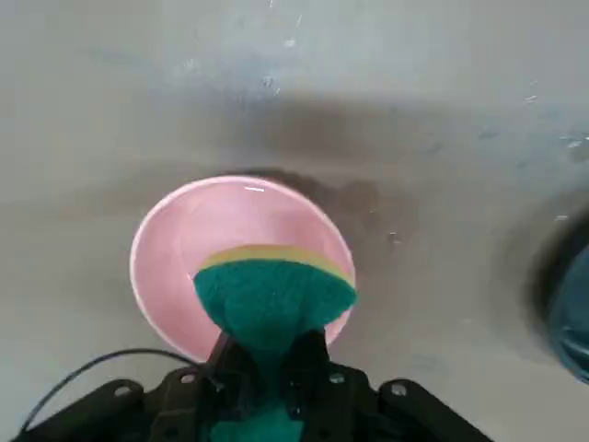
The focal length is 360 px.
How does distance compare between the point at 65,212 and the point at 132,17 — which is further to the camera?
the point at 65,212

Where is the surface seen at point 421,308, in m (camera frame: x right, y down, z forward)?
(0.097, 0.066, 0.278)

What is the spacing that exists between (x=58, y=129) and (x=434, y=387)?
0.35 metres

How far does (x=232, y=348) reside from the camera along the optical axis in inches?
4.81

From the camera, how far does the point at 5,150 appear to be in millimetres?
247

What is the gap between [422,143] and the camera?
0.23 meters

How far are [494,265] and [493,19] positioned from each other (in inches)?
6.41

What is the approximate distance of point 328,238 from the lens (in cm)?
22.7

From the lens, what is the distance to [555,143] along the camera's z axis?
8.97 inches

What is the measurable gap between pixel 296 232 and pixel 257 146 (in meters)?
0.06

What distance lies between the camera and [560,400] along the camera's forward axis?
30.6cm

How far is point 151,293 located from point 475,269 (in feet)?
0.75

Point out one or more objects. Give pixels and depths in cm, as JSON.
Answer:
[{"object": "sponge", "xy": [277, 298], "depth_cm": 12.5}, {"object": "pink bowl", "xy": [222, 207], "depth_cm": 23.4}]

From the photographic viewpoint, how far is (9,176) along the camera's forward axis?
0.833 feet

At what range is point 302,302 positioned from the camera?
0.13 metres

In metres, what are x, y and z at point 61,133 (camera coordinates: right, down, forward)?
(-0.161, -0.062, 0.241)

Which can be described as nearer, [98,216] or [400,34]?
[400,34]
